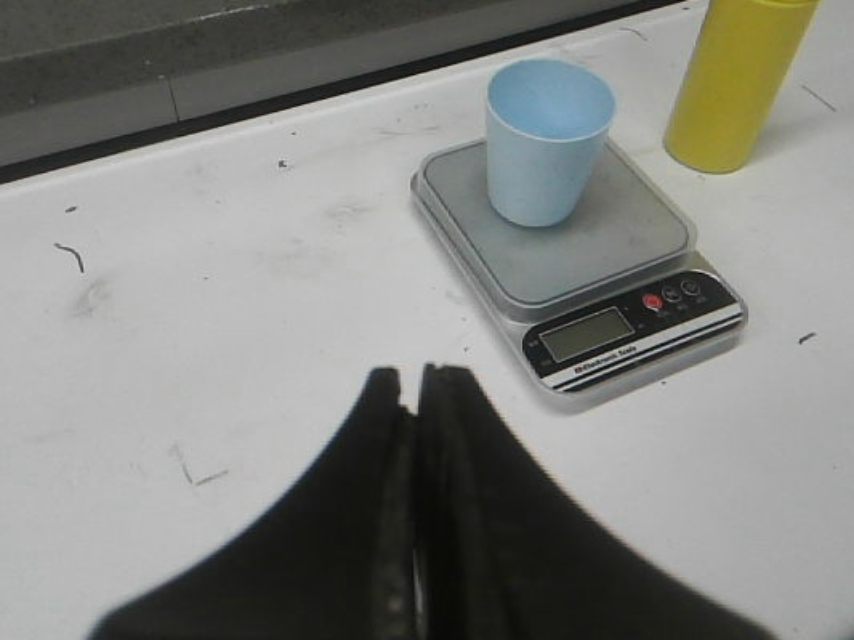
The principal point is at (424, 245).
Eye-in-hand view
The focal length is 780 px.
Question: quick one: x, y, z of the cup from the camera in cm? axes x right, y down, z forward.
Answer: (7.6, -8.5, 48.0)

